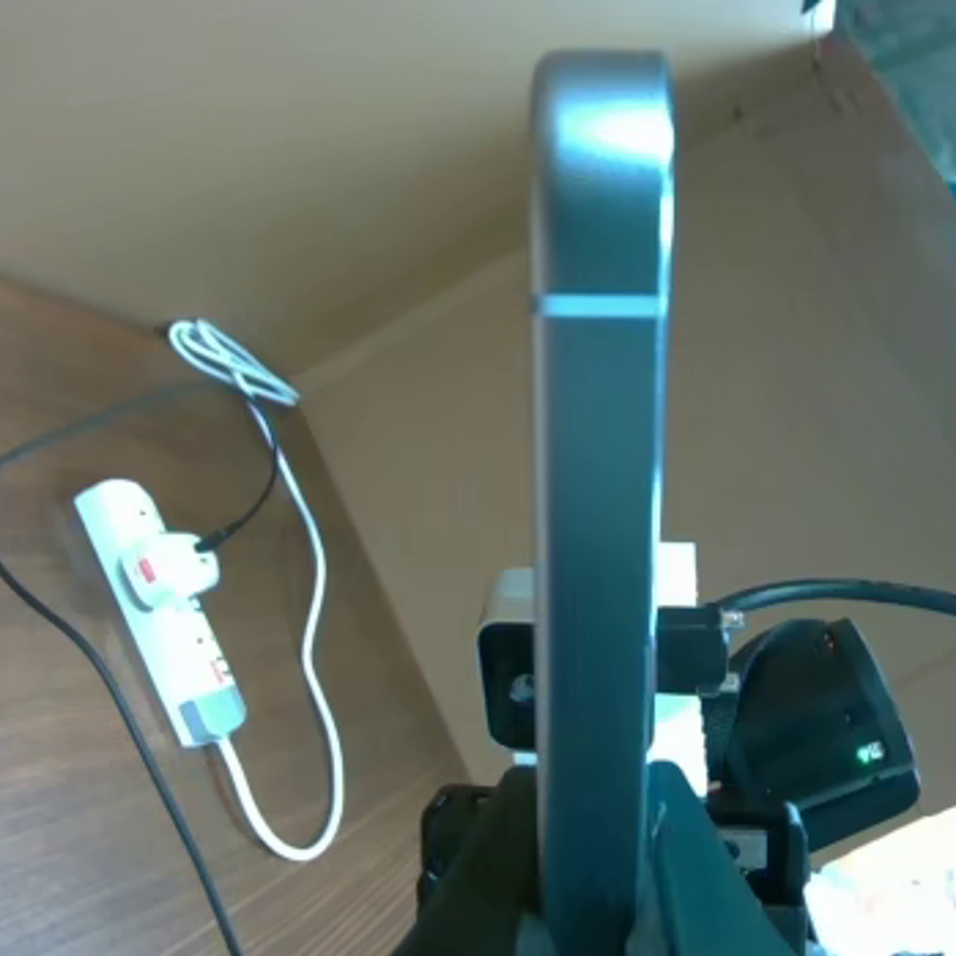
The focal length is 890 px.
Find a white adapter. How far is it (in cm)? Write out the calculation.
Pixel: (157, 565)
Endpoints: (122, 479), (232, 733)
Apparent span = √((232 − 122)² + (733 − 479)²) = 277 px
True span ≈ 20.4 cm
Distance from the camera = focal length × true span / apparent span = 890 × 20.4 / 277 = 65.5 cm
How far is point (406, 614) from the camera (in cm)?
105.0
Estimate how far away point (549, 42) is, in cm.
75.4
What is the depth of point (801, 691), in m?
0.293
